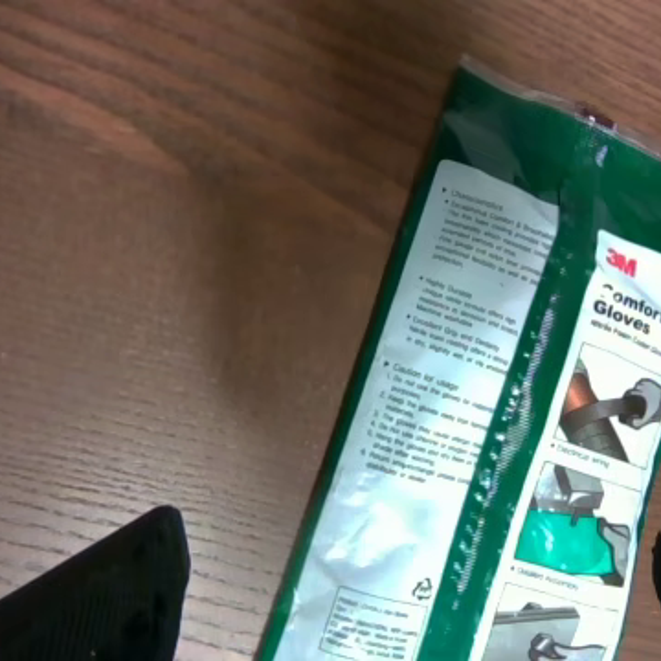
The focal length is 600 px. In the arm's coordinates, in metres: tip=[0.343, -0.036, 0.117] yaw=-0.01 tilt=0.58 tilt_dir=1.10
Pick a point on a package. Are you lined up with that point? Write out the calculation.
Package: pixel (463, 560)
Spot straight below the gripper: (315, 442)
Error right in the image: about 0.053 m
Error up in the image: about -0.042 m
Image right, in the arm's axes = (cos(yaw), sin(yaw)) = (cos(-0.01), sin(-0.01)) = (1.000, -0.010)
Image up, in the arm's axes = (-sin(yaw), cos(yaw)) = (0.010, 1.000)
Move = error right * image right + error up * image up = 0.053 * (1.000, -0.010) + (-0.042) * (0.010, 1.000) = (0.053, -0.043) m
New position = tip + move = (0.343, -0.036) + (0.053, -0.043) = (0.396, -0.079) m
Length of the move = sqrt(0.053^2 + (-0.043)^2) = 0.068 m
Lined up (within 0.02 m)? 0.068 >= 0.02, so no
